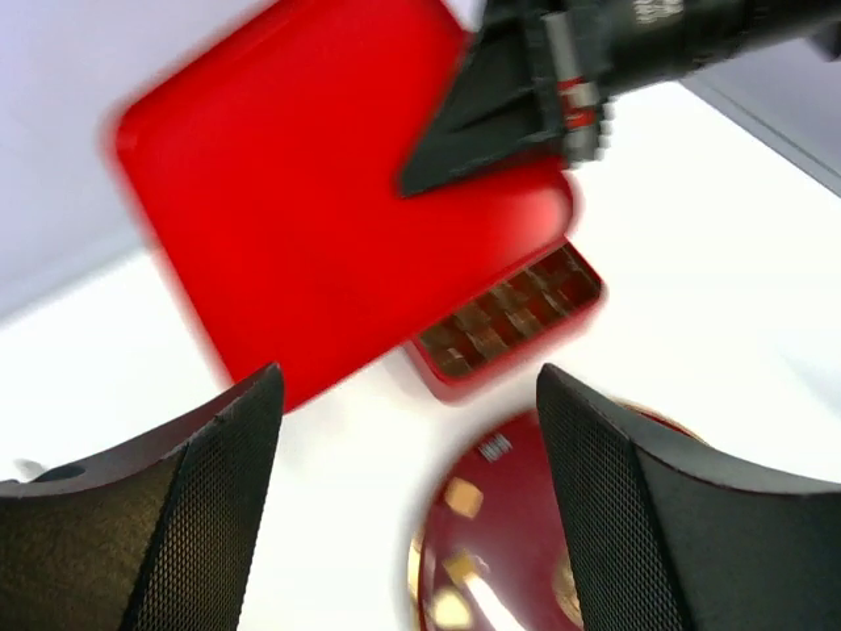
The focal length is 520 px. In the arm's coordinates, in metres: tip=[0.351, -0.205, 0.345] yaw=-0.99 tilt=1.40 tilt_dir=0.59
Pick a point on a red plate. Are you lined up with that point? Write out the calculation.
Red plate: pixel (489, 561)
Spot straight below the gripper: (422, 530)
Error right in the image ~ 0.054 m
Error up in the image ~ -0.022 m
Image right, in the arm's axes = (cos(yaw), sin(yaw)) = (cos(-0.99), sin(-0.99)) = (0.549, -0.836)
Image up, in the arm's axes = (-sin(yaw), cos(yaw)) = (0.836, 0.549)
Move = error right * image right + error up * image up = 0.054 * (0.549, -0.836) + (-0.022) * (0.836, 0.549) = (0.011, -0.057) m
Goal = tip + move = (0.351, -0.205) + (0.011, -0.057) = (0.362, -0.262) m
Distance to move = sqrt(0.011**2 + (-0.057)**2) = 0.058 m
Lined up (within 0.02 m)? 0.058 >= 0.02, so no
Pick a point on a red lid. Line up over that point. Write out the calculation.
Red lid: pixel (264, 157)
Spot straight below the gripper: (422, 530)
Error right in the image ~ -0.080 m
Error up in the image ~ 0.151 m
Image right, in the arm's axes = (cos(yaw), sin(yaw)) = (cos(-0.99), sin(-0.99)) = (0.549, -0.836)
Image up, in the arm's axes = (-sin(yaw), cos(yaw)) = (0.836, 0.549)
Move = error right * image right + error up * image up = -0.080 * (0.549, -0.836) + 0.151 * (0.836, 0.549) = (0.082, 0.150) m
Goal = tip + move = (0.351, -0.205) + (0.082, 0.150) = (0.433, -0.055) m
Distance to move = sqrt(0.082**2 + 0.150**2) = 0.171 m
Already lined up (within 0.02 m)? 0.171 >= 0.02, so no
